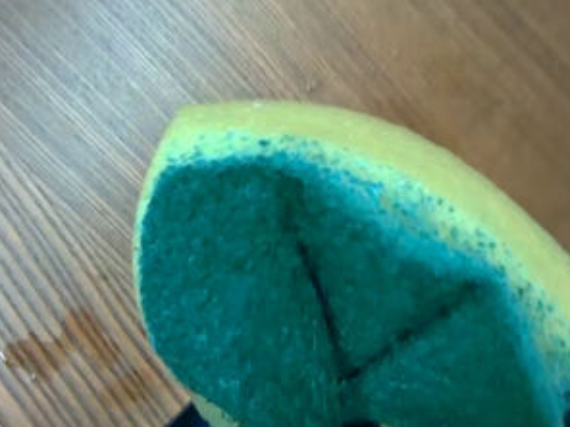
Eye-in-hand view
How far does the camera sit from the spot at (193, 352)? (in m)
0.077 m
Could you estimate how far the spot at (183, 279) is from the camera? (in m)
0.074 m
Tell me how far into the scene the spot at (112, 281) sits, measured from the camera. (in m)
0.319 m
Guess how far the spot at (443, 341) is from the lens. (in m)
0.077 m
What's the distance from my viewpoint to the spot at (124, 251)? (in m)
0.321 m
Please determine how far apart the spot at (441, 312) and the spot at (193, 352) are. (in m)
0.031 m
